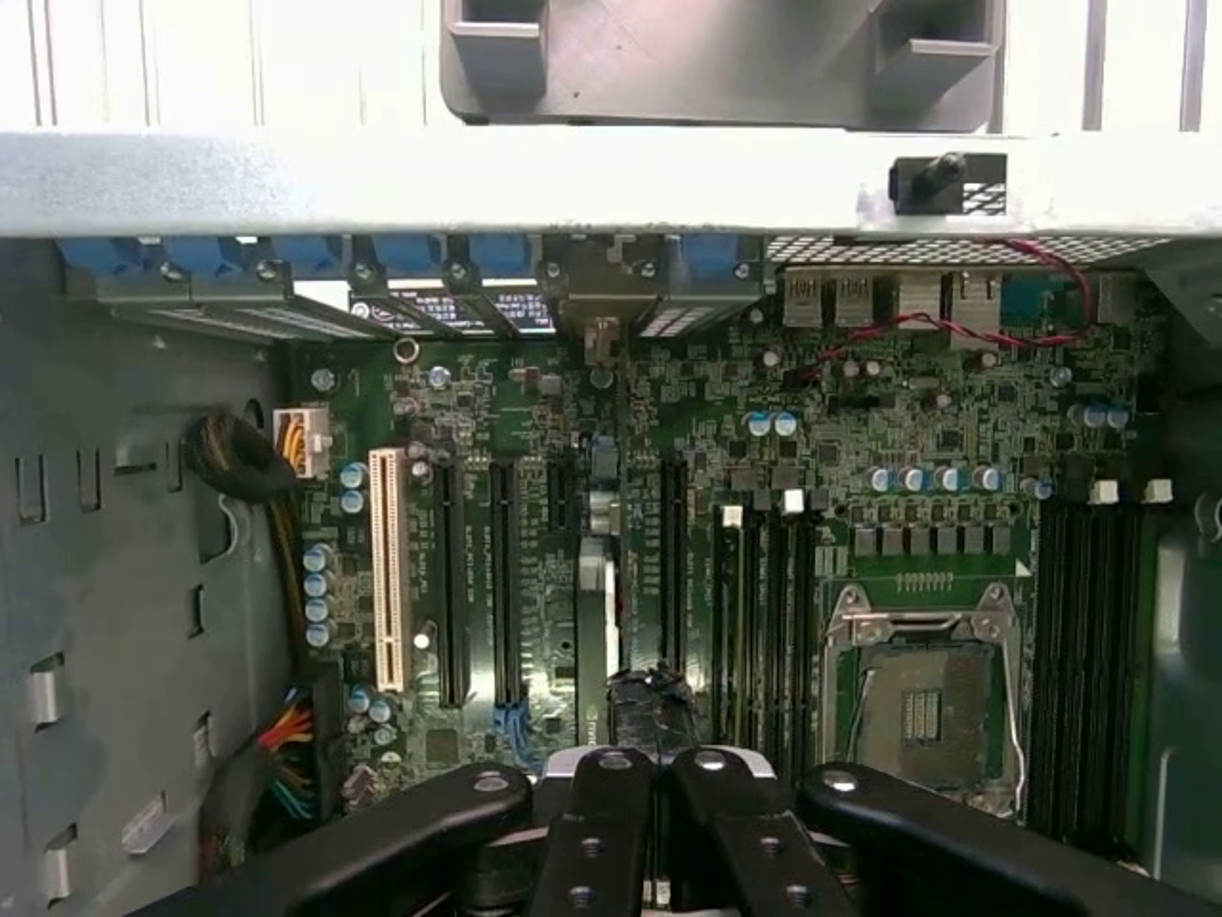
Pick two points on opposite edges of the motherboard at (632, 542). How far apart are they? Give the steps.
True size ≈ 27.4 cm
Endpoints: (305, 540), (1040, 546)
Size in pixels = √((1040 − 305)² + (546 − 540)²) = 735 px
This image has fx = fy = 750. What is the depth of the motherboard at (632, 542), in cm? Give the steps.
Distance from the camera = focal length × true size ÷ size in pixels = 750 × 27.4 ÷ 735 = 28.0 cm
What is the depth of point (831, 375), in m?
0.27
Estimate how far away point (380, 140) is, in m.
0.12
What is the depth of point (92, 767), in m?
0.17
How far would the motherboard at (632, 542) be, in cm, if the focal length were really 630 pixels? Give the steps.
Distance from the camera = focal length × true size ÷ size in pixels = 630 × 27.4 ÷ 735 = 23.5 cm
